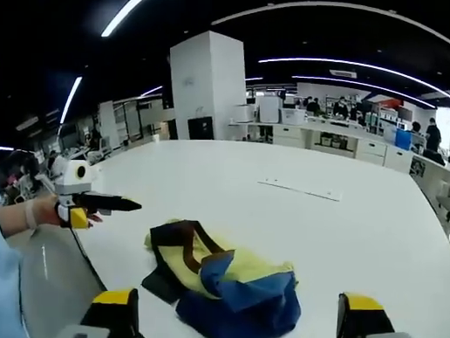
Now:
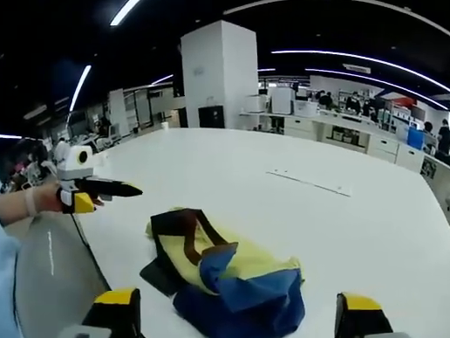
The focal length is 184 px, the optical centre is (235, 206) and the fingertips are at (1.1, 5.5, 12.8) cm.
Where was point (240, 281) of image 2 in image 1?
[239, 284]
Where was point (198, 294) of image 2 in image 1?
[199, 299]
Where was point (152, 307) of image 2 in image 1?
[155, 314]
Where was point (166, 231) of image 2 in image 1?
[164, 242]
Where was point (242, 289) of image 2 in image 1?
[241, 291]
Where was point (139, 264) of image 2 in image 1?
[140, 275]
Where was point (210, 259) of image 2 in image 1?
[209, 266]
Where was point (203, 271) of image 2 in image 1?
[204, 277]
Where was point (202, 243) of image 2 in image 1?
[200, 252]
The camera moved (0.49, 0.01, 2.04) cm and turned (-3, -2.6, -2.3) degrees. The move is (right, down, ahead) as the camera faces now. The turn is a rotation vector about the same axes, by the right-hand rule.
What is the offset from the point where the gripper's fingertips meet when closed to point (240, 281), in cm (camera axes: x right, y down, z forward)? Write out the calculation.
Same point in image 1: (239, 284)
Lens distortion: small
With the camera's turn undone = (239, 284) rotated by (3, 2.6, 2.3) degrees = (244, 273)
Parallax in y = 273 - 281 = -8 px, too small to triangulate
Estimated depth: about 17.6 cm
Right of the camera: about 0.5 cm
Down from the camera: about 7.6 cm
From the fingertips = (right, down, depth) - fingertips = (0.5, 7.6, 17.6) - (1.1, 5.5, 12.8) = (-0.6, 2.1, 4.8) cm
Between the fingers? no
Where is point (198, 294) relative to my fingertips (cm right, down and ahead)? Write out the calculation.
Same point in image 1: (199, 299)
Lens distortion: too large to triangulate
Estimated depth: about 21.6 cm
Right of the camera: about -4.8 cm
Down from the camera: about 11.4 cm
From the fingertips = (right, down, depth) - fingertips = (-4.8, 11.4, 21.6) - (1.1, 5.5, 12.8) = (-5.9, 5.9, 8.8) cm
Between the fingers? no
